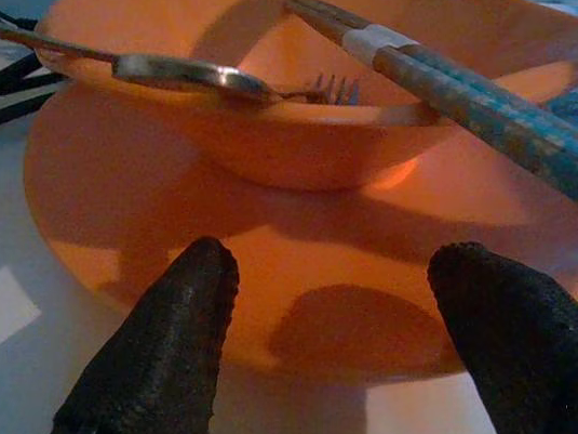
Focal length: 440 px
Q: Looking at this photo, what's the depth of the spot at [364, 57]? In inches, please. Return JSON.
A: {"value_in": 4.5}
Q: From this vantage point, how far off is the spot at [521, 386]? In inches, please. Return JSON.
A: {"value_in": 2.6}
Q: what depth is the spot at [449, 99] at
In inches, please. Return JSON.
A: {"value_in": 3.1}
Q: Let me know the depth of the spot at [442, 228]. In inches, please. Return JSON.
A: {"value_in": 5.6}
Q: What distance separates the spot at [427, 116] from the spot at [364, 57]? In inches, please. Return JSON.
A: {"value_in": 1.4}
